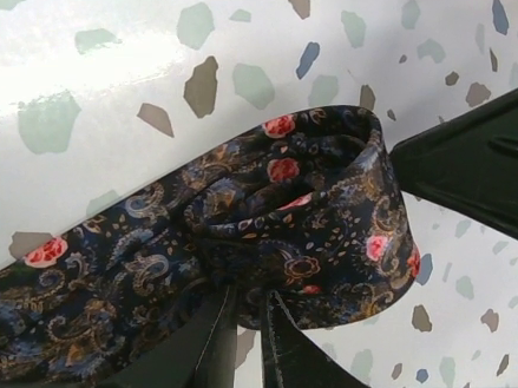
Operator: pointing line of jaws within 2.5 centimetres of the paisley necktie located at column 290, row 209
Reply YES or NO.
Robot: NO.
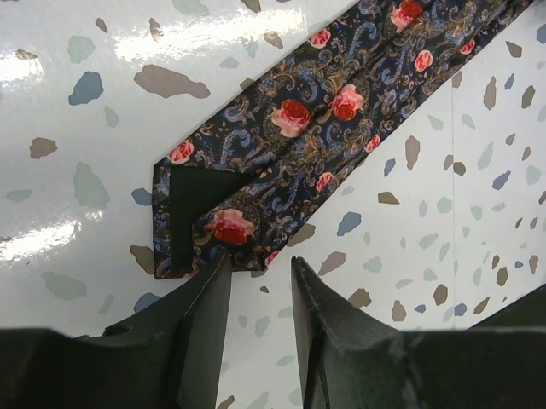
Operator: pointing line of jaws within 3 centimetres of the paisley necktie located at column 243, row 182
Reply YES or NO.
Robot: YES.
